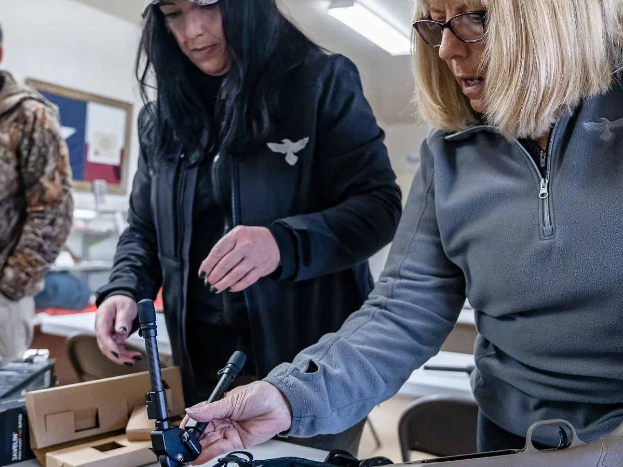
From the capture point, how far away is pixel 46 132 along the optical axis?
230cm

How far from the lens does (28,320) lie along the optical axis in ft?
7.93

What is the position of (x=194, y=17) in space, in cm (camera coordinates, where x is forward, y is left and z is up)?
(128, 23, 42)

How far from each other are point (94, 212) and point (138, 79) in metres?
3.13

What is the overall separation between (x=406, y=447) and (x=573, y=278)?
3.91 ft

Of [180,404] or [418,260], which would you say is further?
[180,404]

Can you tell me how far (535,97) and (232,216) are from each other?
0.65 metres

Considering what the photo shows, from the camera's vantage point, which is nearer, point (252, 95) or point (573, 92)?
point (573, 92)

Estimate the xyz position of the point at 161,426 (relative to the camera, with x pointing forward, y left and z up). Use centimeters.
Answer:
(76, 18, -23)

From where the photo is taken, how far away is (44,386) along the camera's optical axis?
56.8 inches

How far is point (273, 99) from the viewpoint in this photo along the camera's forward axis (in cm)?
129

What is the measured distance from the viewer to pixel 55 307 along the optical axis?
3.56m

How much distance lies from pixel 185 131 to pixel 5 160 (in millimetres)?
1192

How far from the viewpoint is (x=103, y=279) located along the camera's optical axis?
163 inches

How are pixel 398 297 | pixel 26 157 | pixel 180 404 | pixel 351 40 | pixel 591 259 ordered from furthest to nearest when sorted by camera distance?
pixel 351 40
pixel 26 157
pixel 180 404
pixel 398 297
pixel 591 259

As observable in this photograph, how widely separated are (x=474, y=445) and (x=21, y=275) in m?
1.58

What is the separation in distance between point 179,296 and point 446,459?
0.76 metres

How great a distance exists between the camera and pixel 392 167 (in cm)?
135

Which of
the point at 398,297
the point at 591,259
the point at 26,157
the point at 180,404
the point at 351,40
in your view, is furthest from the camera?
the point at 351,40

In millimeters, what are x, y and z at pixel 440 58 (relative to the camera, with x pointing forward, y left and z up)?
(971, -192, 261)

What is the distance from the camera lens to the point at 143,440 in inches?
43.3

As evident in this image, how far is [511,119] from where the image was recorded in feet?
2.80

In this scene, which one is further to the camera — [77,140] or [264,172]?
[77,140]
